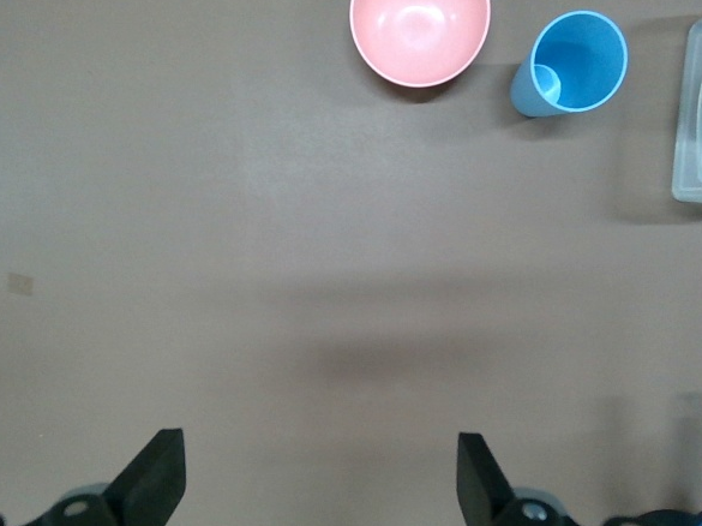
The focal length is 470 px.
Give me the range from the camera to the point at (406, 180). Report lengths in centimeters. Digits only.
52.3
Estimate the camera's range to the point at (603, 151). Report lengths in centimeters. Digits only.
51.2
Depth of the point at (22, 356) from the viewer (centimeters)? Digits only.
56.7
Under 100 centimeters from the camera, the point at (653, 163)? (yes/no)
yes
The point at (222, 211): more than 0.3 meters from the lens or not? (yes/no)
yes
